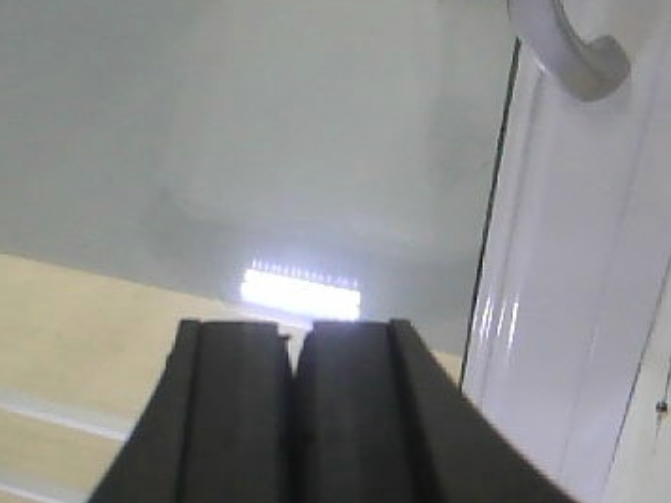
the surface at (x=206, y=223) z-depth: 26in
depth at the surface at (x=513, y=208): 22in
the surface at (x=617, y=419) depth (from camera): 25in
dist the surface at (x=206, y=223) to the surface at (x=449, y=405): 23in
